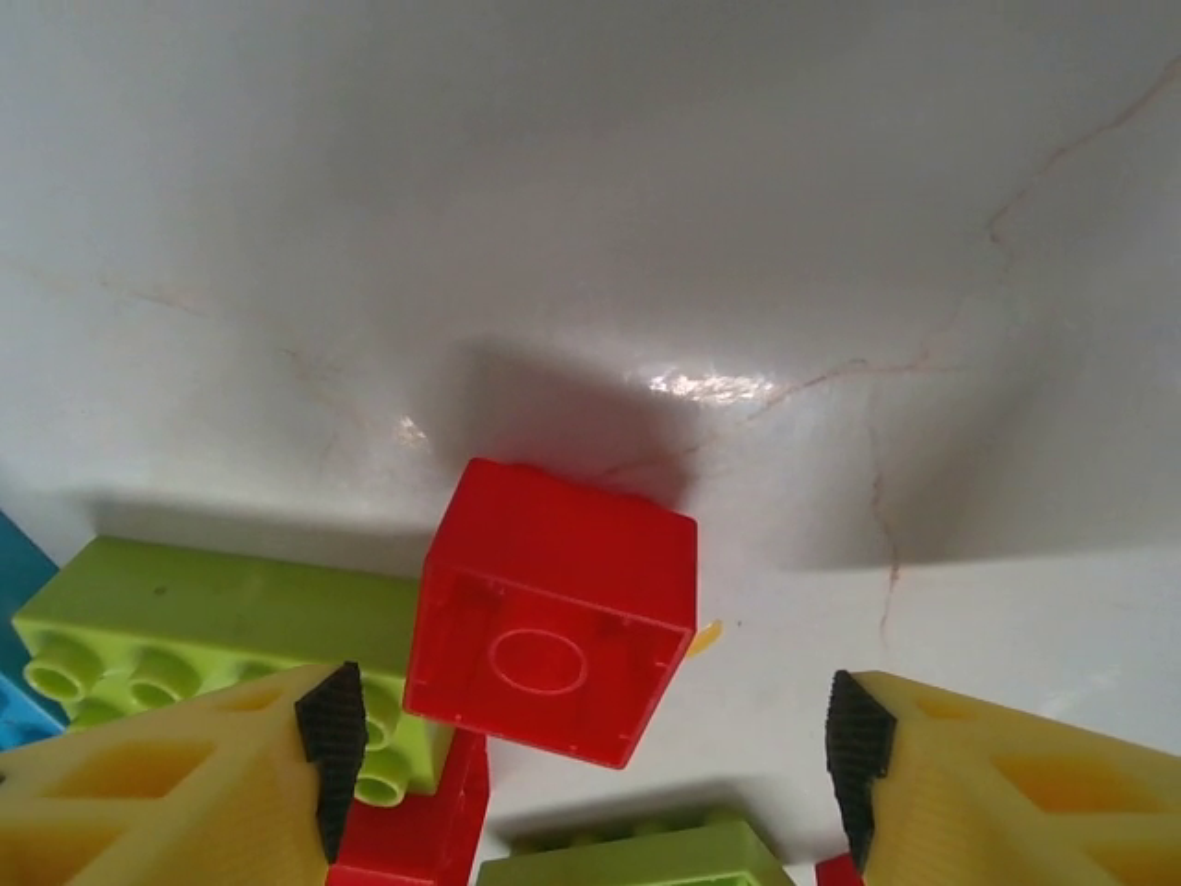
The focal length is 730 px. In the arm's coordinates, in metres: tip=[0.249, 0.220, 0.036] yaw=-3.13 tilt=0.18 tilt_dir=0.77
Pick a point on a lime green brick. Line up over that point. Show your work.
Lime green brick: pixel (205, 619)
Spot straight below the gripper: (597, 702)
Offset right in the image ≈ -0.062 m
Offset up in the image ≈ -0.003 m
Image right, in the arm's axes = (cos(yaw), sin(yaw)) = (cos(-3.13), sin(-3.13)) = (-1.000, -0.012)
Image up, in the arm's axes = (-sin(yaw), cos(yaw)) = (0.012, -1.000)
Move = offset right × image right + offset up × image up = -0.062 × (-1.000, -0.012) + (-0.003) × (0.012, -1.000) = (0.062, 0.004) m
Target = tip + move = (0.249, 0.220) + (0.062, 0.004) = (0.311, 0.224) m
Distance to move = √(0.062² + 0.004²) = 0.062 m
Lined up already (within 0.02 m)? 0.062 ≥ 0.02, so no
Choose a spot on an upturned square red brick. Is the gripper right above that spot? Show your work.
Upturned square red brick: pixel (550, 611)
Spot straight below the gripper: (597, 702)
Offset right in the image ≈ -0.006 m
Offset up in the image ≈ 0.016 m
Image right, in the arm's axes = (cos(yaw), sin(yaw)) = (cos(-3.13), sin(-3.13)) = (-1.000, -0.012)
Image up, in the arm's axes = (-sin(yaw), cos(yaw)) = (0.012, -1.000)
Move = offset right × image right + offset up × image up = -0.006 × (-1.000, -0.012) + 0.016 × (0.012, -1.000) = (0.006, -0.016) m
Target = tip + move = (0.249, 0.220) + (0.006, -0.016) = (0.255, 0.204) m
Distance to move = √(0.006² + (-0.016)²) = 0.017 m
Lined up (within 0.02 m)? 0.017 < 0.02, so yes
